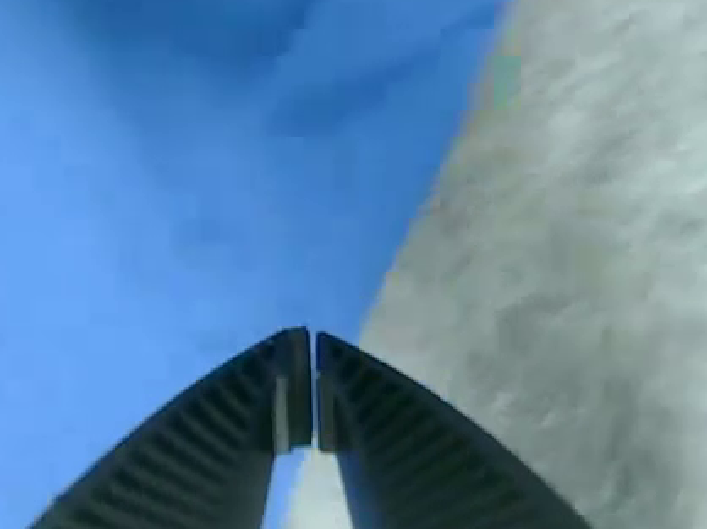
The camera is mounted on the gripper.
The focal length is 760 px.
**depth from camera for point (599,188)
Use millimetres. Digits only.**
178

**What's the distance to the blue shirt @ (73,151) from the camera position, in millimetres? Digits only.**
176

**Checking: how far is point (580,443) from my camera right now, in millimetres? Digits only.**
208

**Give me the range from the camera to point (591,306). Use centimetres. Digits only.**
19.1

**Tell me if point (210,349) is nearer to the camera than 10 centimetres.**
no

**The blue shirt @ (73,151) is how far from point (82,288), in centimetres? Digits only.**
3.6

